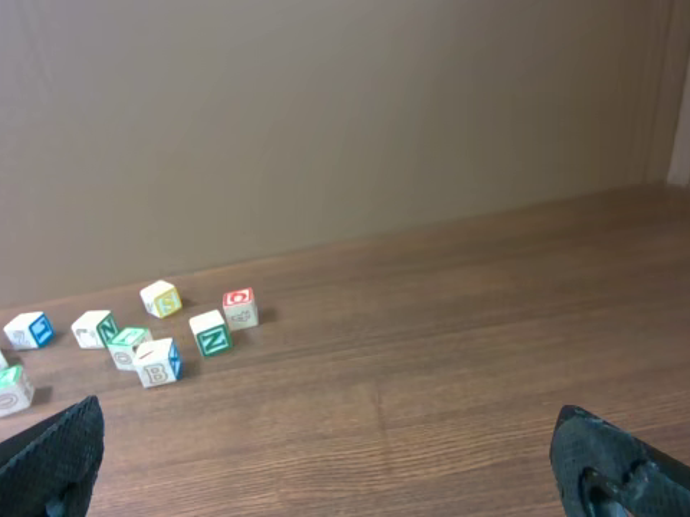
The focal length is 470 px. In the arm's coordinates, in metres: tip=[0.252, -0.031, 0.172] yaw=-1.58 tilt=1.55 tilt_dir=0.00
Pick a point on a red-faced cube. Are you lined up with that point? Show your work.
Red-faced cube: pixel (240, 309)
Going straight down, the gripper lands: below the image
Offset right in the image ≈ -0.118 m
Offset up in the image ≈ 0.334 m
Image right, in the arm's axes = (cos(yaw), sin(yaw)) = (cos(-1.58), sin(-1.58)) = (-0.009, -1.000)
Image up, in the arm's axes = (-sin(yaw), cos(yaw)) = (1.000, -0.009)
Move = offset right × image right + offset up × image up = -0.118 × (-0.009, -1.000) + 0.334 × (1.000, -0.009) = (0.335, 0.115) m
Target = tip + move = (0.252, -0.031) + (0.335, 0.115) = (0.587, 0.084) m
Distance to move = √(0.335² + 0.115²) = 0.354 m
Lined up (within 0.02 m)? 0.354 ≥ 0.02, so no
